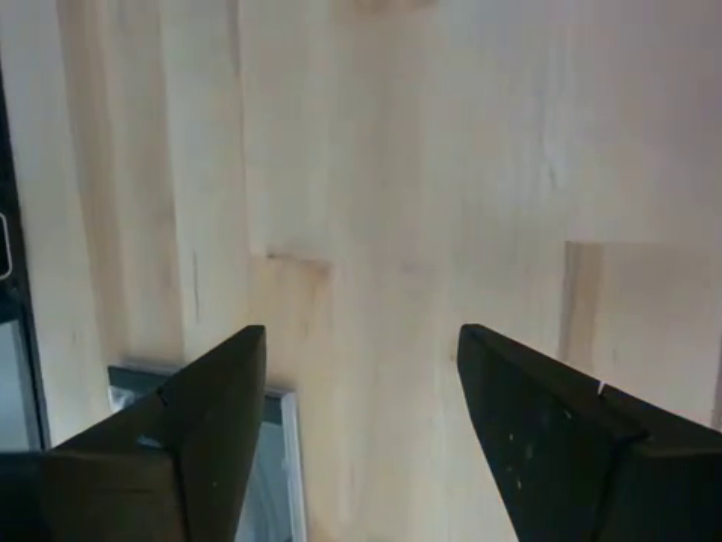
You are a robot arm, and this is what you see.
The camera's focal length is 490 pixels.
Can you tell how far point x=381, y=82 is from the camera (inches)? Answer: Depth: 7.3 inches.
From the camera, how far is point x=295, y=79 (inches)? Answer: It's 7.9 inches away.
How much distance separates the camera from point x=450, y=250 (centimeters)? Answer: Depth: 18.4 centimeters.
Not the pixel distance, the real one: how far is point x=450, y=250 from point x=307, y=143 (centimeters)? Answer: Looks like 7.4 centimeters.
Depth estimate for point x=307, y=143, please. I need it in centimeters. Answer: Close to 20.2 centimeters.
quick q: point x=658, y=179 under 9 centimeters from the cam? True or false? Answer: false
